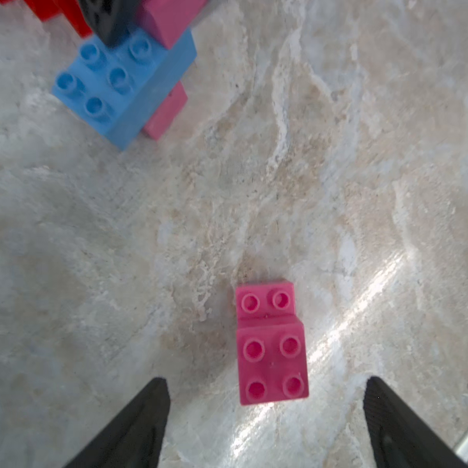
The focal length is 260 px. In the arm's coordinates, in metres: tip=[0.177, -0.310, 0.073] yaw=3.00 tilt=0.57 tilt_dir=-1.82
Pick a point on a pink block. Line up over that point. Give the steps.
Pink block: at (271, 350)
Where the gripper would land: (264, 365)
Offset right in the image ~ 0.003 m
Offset up in the image ~ 0.007 m
Image right, in the arm's axes = (cos(yaw), sin(yaw)) = (cos(3.00), sin(3.00)) = (-0.990, 0.141)
Image up, in the arm's axes = (-sin(yaw), cos(yaw)) = (-0.141, -0.990)
Move = offset right * image right + offset up * image up = 0.003 * (-0.990, 0.141) + 0.007 * (-0.141, -0.990) = (-0.004, -0.007) m
Target = tip + move = (0.177, -0.310) + (-0.004, -0.007) = (0.173, -0.317) m
Distance to move = sqrt((-0.004)**2 + (-0.007)**2) = 0.008 m
Lined up before the move (within 0.02 m)? 0.008 < 0.02, so yes
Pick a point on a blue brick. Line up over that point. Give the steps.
Blue brick: at (115, 85)
Where the gripper would land: (264, 365)
Offset right in the image ~ -0.066 m
Offset up in the image ~ 0.117 m
Image right, in the arm's axes = (cos(yaw), sin(yaw)) = (cos(3.00), sin(3.00)) = (-0.990, 0.141)
Image up, in the arm's axes = (-sin(yaw), cos(yaw)) = (-0.141, -0.990)
Move = offset right * image right + offset up * image up = -0.066 * (-0.990, 0.141) + 0.117 * (-0.141, -0.990) = (0.049, -0.125) m
Target = tip + move = (0.177, -0.310) + (0.049, -0.125) = (0.226, -0.435) m
Distance to move = sqrt(0.049**2 + (-0.125)**2) = 0.134 m
Lined up before the move (within 0.02 m)? 0.134 >= 0.02, so no
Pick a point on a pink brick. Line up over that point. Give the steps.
Pink brick: at (175, 101)
Where the gripper would land: (264, 365)
Offset right in the image ~ -0.049 m
Offset up in the image ~ 0.129 m
Image right, in the arm's axes = (cos(yaw), sin(yaw)) = (cos(3.00), sin(3.00)) = (-0.990, 0.141)
Image up, in the arm's axes = (-sin(yaw), cos(yaw)) = (-0.141, -0.990)
Move = offset right * image right + offset up * image up = -0.049 * (-0.990, 0.141) + 0.129 * (-0.141, -0.990) = (0.030, -0.135) m
Target = tip + move = (0.177, -0.310) + (0.030, -0.135) = (0.207, -0.445) m
Distance to move = sqrt(0.030**2 + (-0.135)**2) = 0.138 m
Lined up before the move (within 0.02 m)? 0.138 >= 0.02, so no
